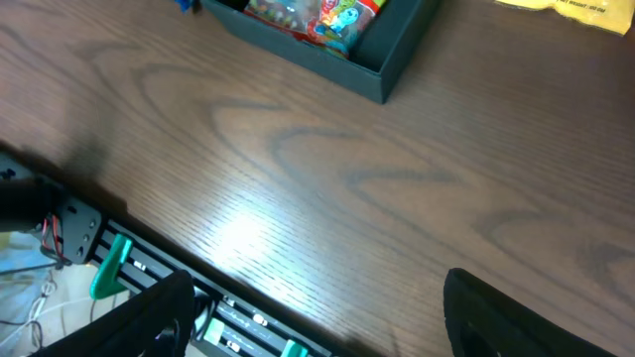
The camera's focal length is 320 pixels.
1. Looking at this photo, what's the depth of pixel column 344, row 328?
About 33.3 centimeters
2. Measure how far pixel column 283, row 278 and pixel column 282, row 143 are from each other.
About 14.9 centimeters
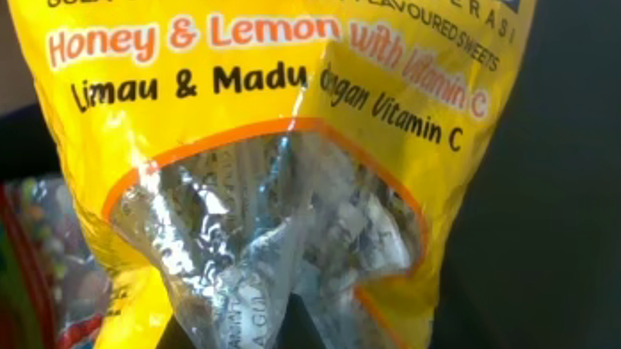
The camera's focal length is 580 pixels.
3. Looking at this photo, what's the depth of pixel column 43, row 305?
About 26.1 centimeters
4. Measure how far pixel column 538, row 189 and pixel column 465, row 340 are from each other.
About 9.2 centimeters
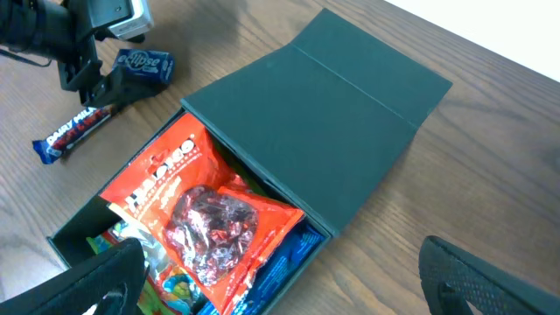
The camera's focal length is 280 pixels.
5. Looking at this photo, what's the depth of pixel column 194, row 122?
About 28.9 centimeters
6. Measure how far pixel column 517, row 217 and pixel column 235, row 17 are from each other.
About 42.9 centimeters
